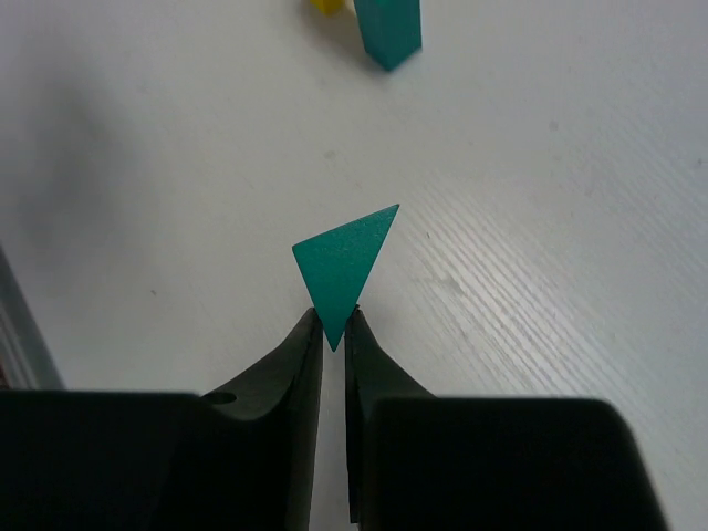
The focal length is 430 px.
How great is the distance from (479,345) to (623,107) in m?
0.15

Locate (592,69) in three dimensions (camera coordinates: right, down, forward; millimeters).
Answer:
(129, -110, 232)

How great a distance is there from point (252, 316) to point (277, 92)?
0.14 m

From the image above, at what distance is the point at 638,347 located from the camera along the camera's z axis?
0.20 meters

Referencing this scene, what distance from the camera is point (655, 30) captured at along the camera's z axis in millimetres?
231

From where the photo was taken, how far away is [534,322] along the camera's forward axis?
8.22 inches

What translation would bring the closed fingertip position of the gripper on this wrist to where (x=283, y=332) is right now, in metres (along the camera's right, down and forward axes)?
(-0.031, 0.016, 0.081)

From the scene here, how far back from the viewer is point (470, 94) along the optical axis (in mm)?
242

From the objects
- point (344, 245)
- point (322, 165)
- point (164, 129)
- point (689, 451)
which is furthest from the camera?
point (164, 129)

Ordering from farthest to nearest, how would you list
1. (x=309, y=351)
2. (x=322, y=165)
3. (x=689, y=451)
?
(x=322, y=165) → (x=689, y=451) → (x=309, y=351)

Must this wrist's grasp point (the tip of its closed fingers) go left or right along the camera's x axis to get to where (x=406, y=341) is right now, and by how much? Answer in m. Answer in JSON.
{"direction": "right", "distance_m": 0.032}

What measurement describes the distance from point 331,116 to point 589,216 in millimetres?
151

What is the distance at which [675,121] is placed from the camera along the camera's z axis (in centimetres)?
21.8

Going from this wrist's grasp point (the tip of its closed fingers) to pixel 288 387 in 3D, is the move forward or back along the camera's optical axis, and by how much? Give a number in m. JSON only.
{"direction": "back", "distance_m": 0.068}

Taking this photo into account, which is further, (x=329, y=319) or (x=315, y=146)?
(x=315, y=146)

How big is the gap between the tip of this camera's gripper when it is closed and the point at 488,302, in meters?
0.10

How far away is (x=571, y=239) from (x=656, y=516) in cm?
20.7

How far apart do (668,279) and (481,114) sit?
12.5 centimetres

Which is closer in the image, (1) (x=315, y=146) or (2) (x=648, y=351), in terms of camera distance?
(2) (x=648, y=351)

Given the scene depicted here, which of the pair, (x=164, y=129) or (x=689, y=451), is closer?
(x=689, y=451)

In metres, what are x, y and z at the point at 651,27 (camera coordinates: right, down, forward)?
(0.160, -0.132, 0.232)

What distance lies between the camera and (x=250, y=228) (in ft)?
0.81

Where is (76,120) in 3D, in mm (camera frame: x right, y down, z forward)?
(-188, -103, 291)

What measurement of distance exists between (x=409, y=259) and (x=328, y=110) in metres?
0.10

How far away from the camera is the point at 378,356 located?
101mm

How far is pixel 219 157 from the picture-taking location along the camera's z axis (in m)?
0.26

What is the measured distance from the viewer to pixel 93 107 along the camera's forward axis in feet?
0.95
